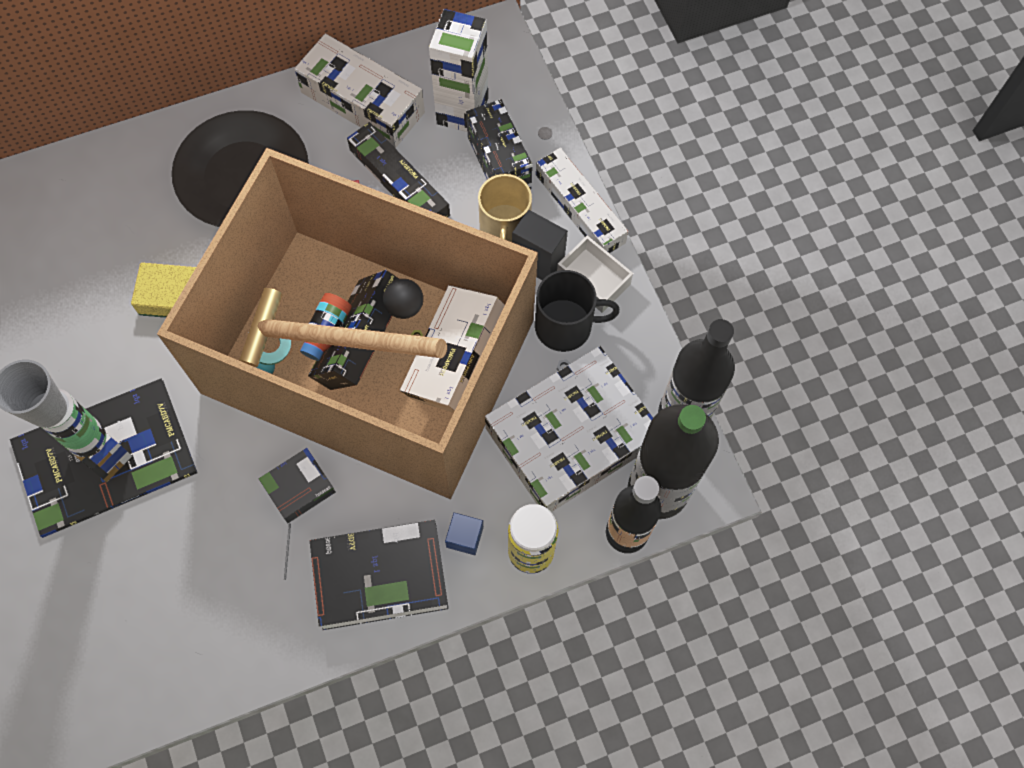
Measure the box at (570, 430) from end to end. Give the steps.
True size ≈ 20.2 cm
Endpoints: (512, 468), (632, 391)
Apparent size = √((632 - 512)² + (468 - 391)²) = 143 px
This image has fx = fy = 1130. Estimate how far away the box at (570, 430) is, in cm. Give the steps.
Depth = focal length · true size / apparent size = 1130 · 20.2 / 143 = 159.6 cm
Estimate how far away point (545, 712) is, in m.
2.280
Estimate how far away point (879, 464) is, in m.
2.469
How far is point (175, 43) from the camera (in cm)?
169.3
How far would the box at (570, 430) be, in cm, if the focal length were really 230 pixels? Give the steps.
Depth = focal length · true size / apparent size = 230 · 20.2 / 143 = 32.5 cm
